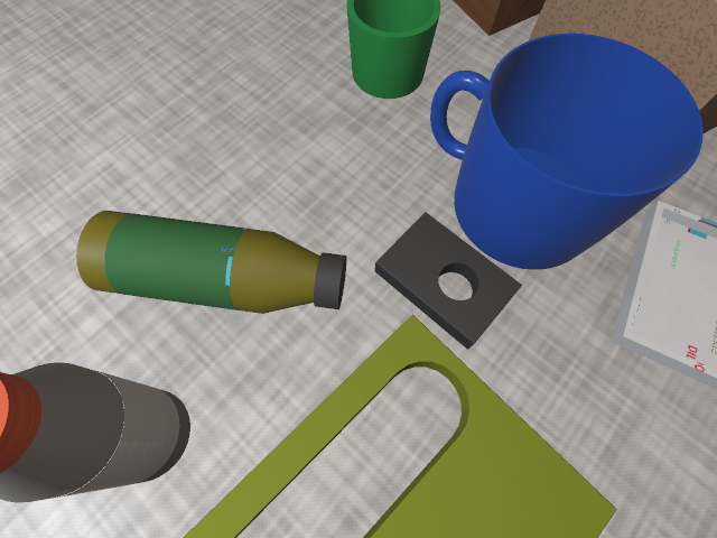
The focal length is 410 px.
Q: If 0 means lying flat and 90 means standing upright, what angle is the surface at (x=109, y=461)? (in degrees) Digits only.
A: 89
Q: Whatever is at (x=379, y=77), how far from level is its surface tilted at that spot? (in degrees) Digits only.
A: 86
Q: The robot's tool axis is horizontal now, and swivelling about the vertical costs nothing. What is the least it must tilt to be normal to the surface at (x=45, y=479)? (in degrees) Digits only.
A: 23
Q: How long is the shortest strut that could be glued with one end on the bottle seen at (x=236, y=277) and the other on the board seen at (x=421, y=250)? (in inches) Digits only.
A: 0.7
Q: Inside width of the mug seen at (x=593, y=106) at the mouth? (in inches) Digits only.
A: 3.8
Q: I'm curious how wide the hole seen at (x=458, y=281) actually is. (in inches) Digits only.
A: 0.9
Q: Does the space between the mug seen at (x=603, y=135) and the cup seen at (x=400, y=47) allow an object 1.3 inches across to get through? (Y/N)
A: Y.
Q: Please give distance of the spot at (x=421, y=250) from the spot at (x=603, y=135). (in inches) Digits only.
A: 5.2
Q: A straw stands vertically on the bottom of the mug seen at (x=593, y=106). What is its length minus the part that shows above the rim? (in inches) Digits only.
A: 3.3
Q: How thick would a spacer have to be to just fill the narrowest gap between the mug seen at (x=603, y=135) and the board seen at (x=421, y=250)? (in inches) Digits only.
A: 0.3
